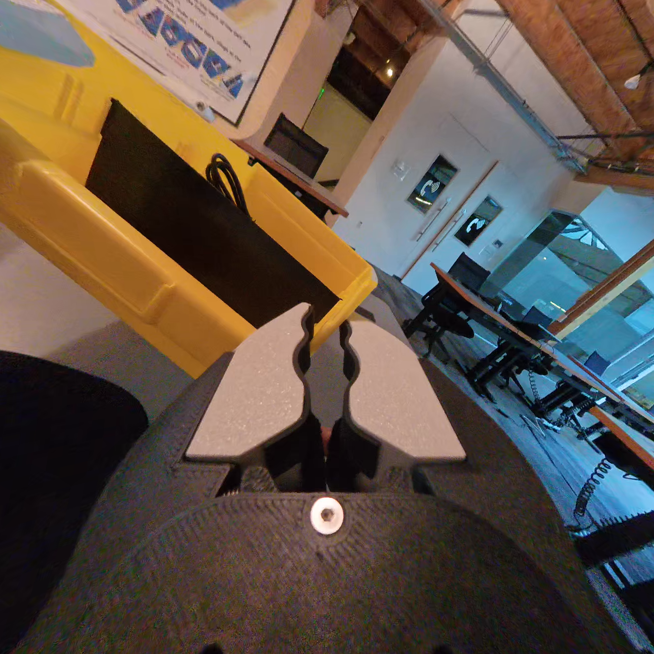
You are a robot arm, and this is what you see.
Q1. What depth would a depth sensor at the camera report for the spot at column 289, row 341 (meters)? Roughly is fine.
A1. Approximately 0.1 metres.

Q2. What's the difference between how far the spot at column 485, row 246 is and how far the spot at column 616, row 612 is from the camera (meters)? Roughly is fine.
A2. Approximately 3.5 metres.

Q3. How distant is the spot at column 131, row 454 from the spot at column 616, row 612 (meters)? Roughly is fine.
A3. Approximately 2.6 metres.

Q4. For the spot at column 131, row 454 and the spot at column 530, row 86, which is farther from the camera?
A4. The spot at column 530, row 86.

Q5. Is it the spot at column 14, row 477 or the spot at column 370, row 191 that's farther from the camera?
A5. The spot at column 370, row 191.

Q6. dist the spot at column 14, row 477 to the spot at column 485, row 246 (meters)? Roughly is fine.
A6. Approximately 5.9 metres.

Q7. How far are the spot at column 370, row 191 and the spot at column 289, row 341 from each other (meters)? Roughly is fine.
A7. Approximately 4.9 metres.

